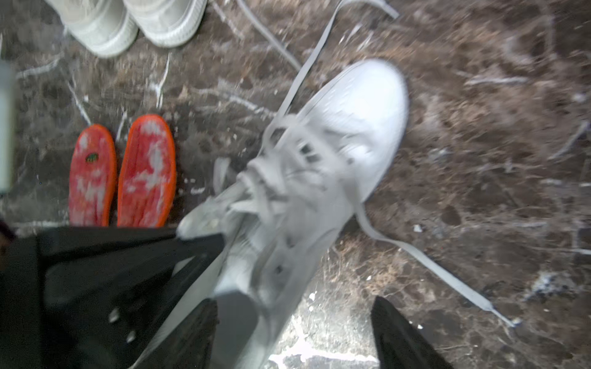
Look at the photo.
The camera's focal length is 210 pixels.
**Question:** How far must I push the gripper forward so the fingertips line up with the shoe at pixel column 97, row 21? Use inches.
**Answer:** Roughly 9.8 in ahead of the tips.

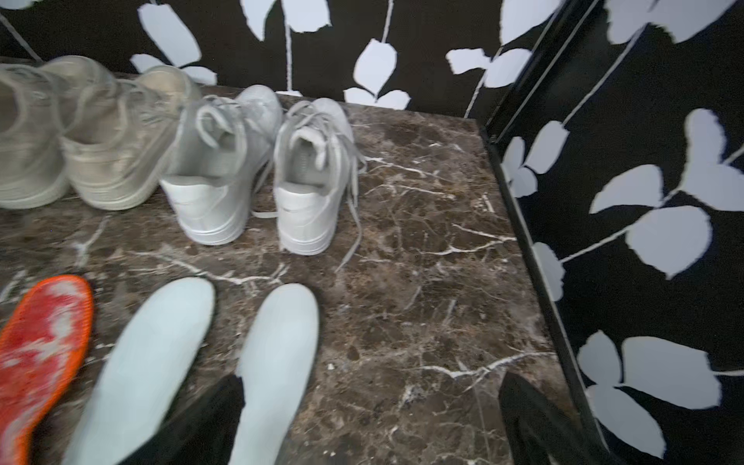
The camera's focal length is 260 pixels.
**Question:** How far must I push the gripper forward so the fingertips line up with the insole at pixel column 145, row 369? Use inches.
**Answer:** Roughly 4.7 in ahead of the tips.

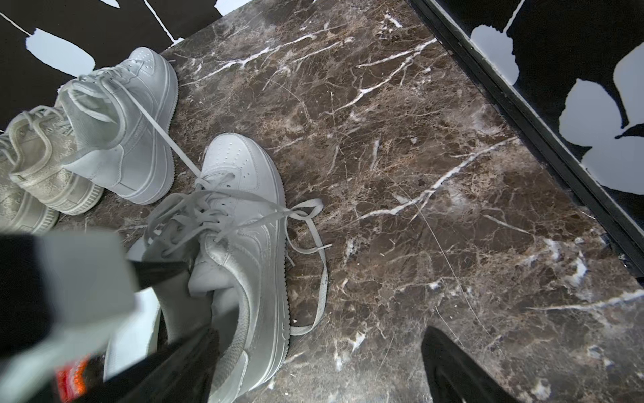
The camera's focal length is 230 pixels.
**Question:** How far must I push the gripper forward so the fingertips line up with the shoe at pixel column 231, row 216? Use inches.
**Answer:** Roughly 5.2 in ahead of the tips.

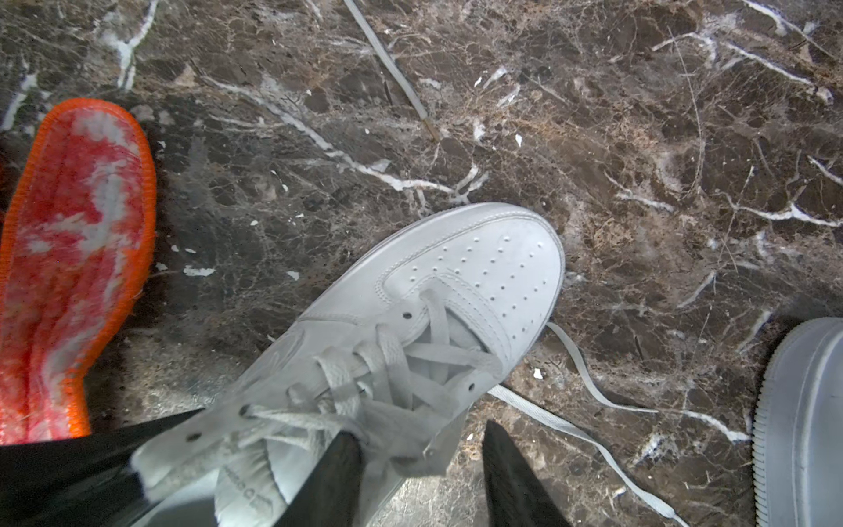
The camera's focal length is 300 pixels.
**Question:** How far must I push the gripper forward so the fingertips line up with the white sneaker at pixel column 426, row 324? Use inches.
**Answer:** Roughly 1.6 in ahead of the tips.

